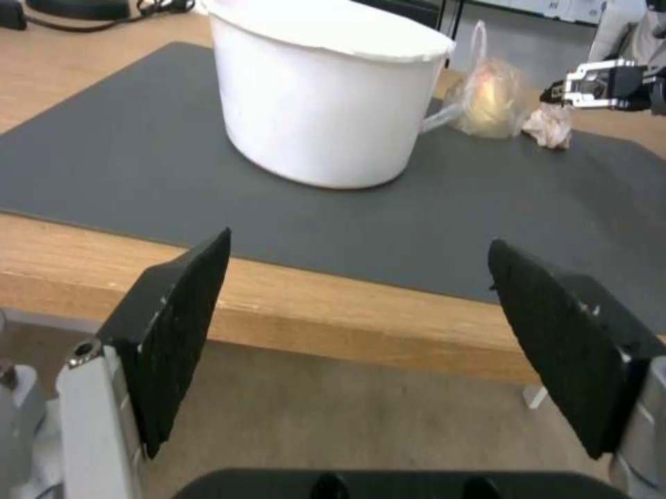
distance camera the spot at x=123, y=103
Roughly is fine. Tell me briefly. About 34 cm from the camera.
Work out how far the spot at x=596, y=213 is from the camera's viewpoint. Roughly is fine. Tell me briefly. Around 36 cm.
i need the depth for the spot at x=156, y=116
Roughly is fine. Tell me briefly. The spot at x=156, y=116 sits about 34 cm away.
How far is the spot at x=184, y=113 from me, looking through this camera? Roughly is fine. Tell me briefly. About 35 cm.
